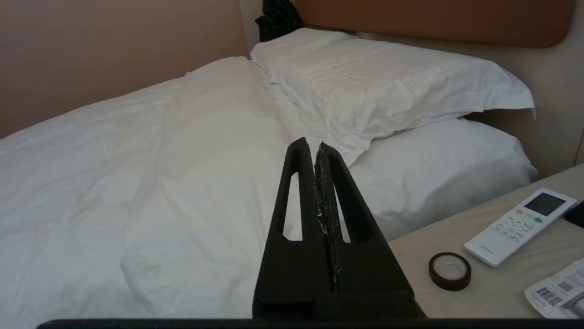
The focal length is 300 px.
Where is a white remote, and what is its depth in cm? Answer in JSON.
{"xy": [520, 226], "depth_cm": 44.7}
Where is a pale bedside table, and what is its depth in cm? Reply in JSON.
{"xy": [487, 288], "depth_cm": 40.2}
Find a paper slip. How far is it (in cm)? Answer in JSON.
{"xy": [558, 292], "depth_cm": 35.9}
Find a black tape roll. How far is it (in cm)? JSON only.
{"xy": [450, 270], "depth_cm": 42.6}
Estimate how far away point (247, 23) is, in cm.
249.5
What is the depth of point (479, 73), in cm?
64.2
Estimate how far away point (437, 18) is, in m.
0.771
